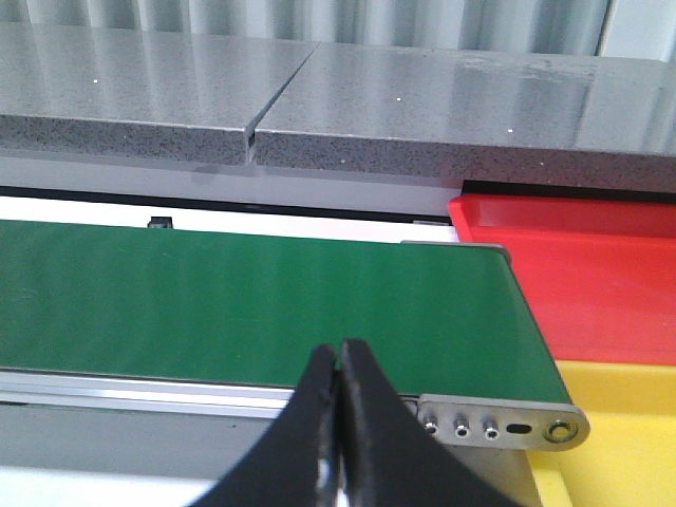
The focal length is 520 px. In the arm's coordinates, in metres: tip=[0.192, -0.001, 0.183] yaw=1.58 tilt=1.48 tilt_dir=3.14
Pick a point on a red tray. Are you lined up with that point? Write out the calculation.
Red tray: at (592, 275)
Spot straight below the gripper: below the picture
Offset right in the picture ≈ 0.240 m
Offset up in the picture ≈ 0.330 m
Picture right, in the arm's axes = (cos(yaw), sin(yaw)) = (cos(1.58), sin(1.58)) = (-0.009, 1.000)
Picture up, in the arm's axes = (-sin(yaw), cos(yaw)) = (-1.000, -0.009)
Move = offset right · picture right + offset up · picture up = 0.240 · (-0.009, 1.000) + 0.330 · (-1.000, -0.009) = (-0.332, 0.237) m
Target = tip + move = (0.192, -0.001) + (-0.332, 0.237) = (-0.140, 0.236) m
Length of the move = √((-0.332)² + 0.237²) = 0.408 m
Lined up (within 0.02 m)? 0.408 ≥ 0.02, so no
